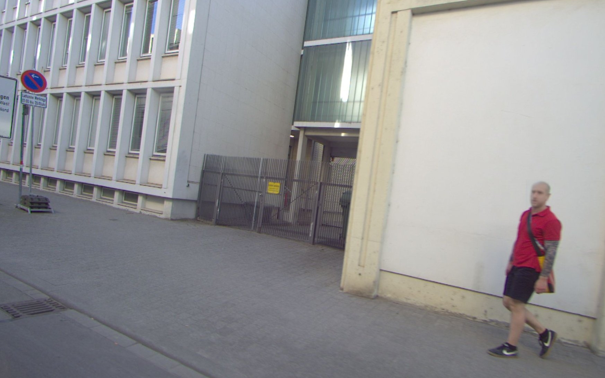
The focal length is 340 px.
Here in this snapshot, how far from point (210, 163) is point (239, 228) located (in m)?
2.48

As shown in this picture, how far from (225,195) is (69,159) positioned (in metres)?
6.78

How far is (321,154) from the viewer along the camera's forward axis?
1804 cm

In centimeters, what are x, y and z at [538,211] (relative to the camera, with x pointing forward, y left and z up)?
(348, -245, -23)

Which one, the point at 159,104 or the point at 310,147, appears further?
the point at 310,147

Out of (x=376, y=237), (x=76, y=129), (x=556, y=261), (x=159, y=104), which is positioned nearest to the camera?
(x=556, y=261)

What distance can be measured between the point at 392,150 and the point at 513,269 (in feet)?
7.10

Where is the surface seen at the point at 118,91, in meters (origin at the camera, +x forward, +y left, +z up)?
(12.11, 6.31, 3.22)

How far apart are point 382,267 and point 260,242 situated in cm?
417

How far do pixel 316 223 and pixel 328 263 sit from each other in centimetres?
191

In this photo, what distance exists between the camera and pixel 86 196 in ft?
43.0

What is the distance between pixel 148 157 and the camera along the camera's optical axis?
11292 mm

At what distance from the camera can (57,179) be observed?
1378 cm

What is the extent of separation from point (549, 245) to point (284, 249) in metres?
5.56

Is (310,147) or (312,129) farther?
(310,147)

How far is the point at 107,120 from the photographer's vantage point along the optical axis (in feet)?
41.5

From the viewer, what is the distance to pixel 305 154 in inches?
587

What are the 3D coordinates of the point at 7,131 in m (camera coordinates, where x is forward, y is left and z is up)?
(9.38, 7.81, 1.44)

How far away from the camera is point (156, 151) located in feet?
37.4

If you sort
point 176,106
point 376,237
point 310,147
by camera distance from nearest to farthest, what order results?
1. point 376,237
2. point 176,106
3. point 310,147

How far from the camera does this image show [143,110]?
1184 centimetres

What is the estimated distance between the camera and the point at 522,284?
11.1 ft

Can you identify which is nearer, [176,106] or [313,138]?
[176,106]
